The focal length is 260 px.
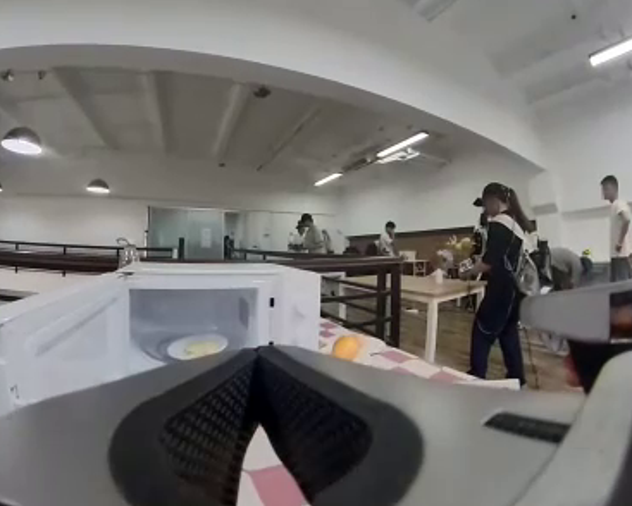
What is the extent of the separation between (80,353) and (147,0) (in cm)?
189.3

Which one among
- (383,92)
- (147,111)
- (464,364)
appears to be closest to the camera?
(383,92)

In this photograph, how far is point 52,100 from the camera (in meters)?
1.985

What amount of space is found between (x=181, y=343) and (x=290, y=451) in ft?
1.952

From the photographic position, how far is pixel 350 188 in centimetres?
565.8

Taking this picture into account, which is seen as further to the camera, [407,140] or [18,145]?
[407,140]

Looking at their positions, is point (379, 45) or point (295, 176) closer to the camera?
point (379, 45)

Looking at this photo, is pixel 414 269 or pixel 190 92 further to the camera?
pixel 414 269

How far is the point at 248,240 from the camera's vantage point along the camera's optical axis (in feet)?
16.194

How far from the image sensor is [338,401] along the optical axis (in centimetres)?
7.3

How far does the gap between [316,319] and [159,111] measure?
3.968 meters

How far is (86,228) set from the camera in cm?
360.8

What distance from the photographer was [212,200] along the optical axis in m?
4.641

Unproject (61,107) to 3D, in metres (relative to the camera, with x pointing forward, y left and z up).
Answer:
(2.167, 3.501, 2.044)

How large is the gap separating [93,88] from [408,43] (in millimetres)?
3739

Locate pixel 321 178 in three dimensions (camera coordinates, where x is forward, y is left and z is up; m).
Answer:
(5.479, -0.146, 1.590)

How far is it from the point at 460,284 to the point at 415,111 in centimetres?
147.1

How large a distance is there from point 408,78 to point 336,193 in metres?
3.737

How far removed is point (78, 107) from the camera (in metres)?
2.300

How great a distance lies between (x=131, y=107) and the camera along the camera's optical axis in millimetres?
2744

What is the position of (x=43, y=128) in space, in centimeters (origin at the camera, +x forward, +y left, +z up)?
(239.8, 427.3, 197.0)

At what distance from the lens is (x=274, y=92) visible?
3.101 m

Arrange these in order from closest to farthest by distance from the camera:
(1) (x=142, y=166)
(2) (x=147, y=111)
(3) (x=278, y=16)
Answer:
1. (3) (x=278, y=16)
2. (2) (x=147, y=111)
3. (1) (x=142, y=166)
